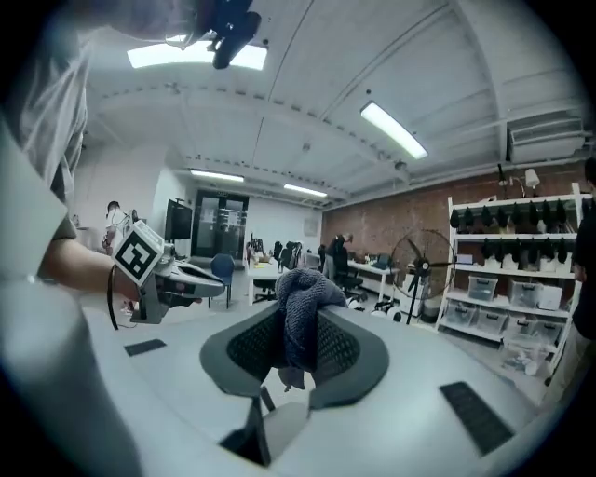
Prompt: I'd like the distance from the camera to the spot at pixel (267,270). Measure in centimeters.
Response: It's roughly 193.2 cm from the lens.

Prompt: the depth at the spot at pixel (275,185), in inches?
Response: Around 166.4 in.

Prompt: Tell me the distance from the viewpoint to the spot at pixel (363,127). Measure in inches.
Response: Approximately 65.9 in.

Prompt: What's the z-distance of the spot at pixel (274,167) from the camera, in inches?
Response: Roughly 127.2 in.

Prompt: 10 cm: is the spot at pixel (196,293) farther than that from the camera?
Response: yes

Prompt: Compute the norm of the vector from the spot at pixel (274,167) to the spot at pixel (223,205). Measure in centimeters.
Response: roughly 250.4 cm

